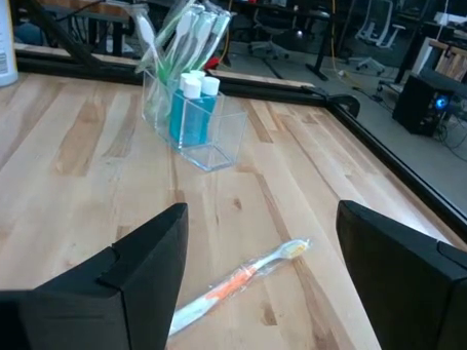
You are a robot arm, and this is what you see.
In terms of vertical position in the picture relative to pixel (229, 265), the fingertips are further up.
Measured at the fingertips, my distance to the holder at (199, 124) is 36.8 cm.
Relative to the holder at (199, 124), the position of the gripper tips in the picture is lower.
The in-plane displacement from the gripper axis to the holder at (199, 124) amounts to 6.3 cm to the left and 5.8 cm down.
